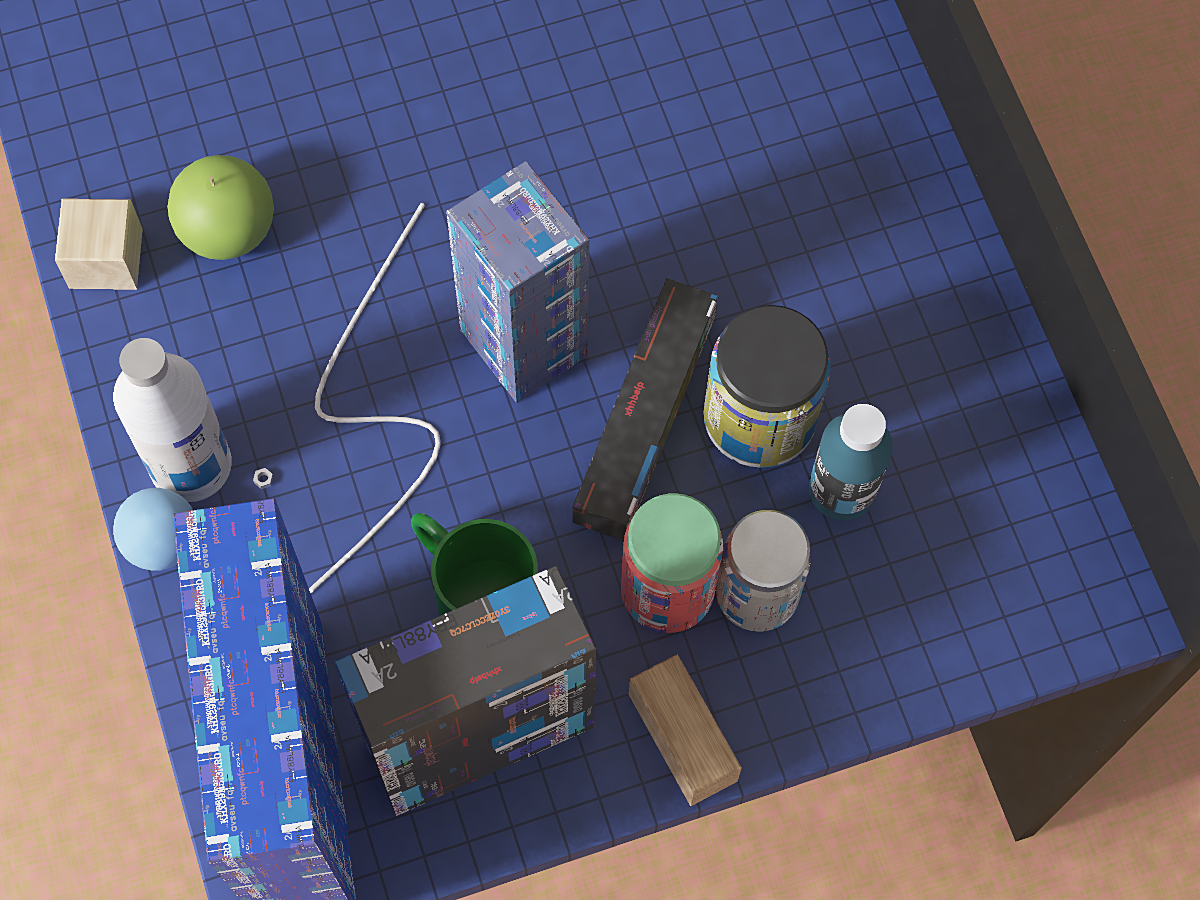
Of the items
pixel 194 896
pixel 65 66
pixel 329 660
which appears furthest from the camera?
pixel 194 896

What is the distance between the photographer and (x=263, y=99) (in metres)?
1.734

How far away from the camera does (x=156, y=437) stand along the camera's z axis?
1489 millimetres

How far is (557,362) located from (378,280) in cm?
16.0

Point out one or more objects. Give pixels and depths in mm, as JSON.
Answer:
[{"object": "bottle", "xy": [851, 463], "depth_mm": 1519}]

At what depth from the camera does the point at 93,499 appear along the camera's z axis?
7.631ft

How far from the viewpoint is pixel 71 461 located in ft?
7.682

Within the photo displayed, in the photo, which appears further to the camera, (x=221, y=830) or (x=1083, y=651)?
(x=1083, y=651)

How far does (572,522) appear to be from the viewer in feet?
5.269

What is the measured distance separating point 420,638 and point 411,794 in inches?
6.87

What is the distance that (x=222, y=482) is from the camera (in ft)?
5.286

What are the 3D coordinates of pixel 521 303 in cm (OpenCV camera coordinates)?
(-5.4, -10.0, 148.9)

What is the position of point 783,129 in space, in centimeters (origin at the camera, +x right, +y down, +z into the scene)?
(14.6, -25.4, 172.9)

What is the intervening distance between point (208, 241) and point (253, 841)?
0.544 metres

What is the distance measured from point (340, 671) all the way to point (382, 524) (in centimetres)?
26.2

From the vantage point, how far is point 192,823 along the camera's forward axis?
152.4cm

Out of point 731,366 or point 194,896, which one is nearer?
point 731,366

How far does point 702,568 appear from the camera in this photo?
146.8 cm
